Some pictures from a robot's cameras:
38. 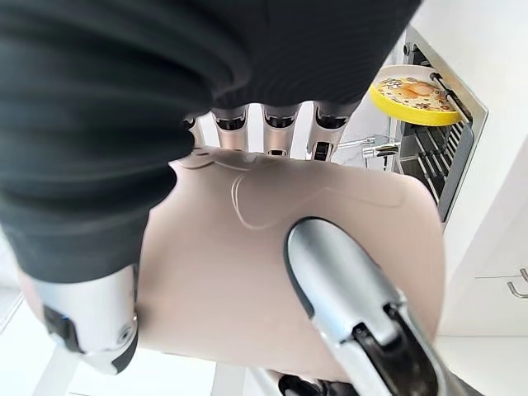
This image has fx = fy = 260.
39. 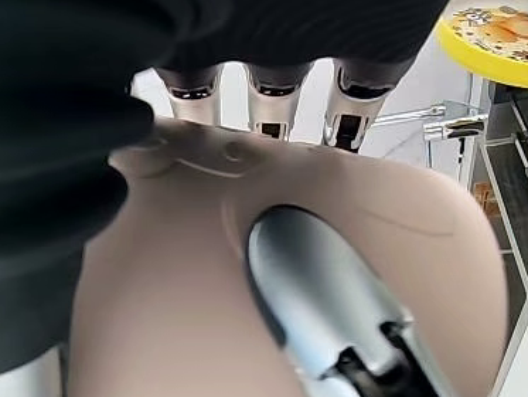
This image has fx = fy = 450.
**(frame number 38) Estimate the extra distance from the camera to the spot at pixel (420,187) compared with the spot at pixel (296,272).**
0.026m.

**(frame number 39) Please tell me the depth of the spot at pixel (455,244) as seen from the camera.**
0.118m or so.

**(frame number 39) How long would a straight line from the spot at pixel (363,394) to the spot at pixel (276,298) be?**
It comes to 0.025m.

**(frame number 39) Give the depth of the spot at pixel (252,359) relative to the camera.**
Roughly 0.098m.

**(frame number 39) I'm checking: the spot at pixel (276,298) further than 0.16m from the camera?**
no

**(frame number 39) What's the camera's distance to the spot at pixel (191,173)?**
About 0.106m from the camera.

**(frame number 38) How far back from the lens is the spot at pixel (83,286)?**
Maybe 0.066m.

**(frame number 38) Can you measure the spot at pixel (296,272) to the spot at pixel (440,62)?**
roughly 0.542m

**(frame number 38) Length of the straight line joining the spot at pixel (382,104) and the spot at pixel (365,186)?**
Estimated: 0.464m.

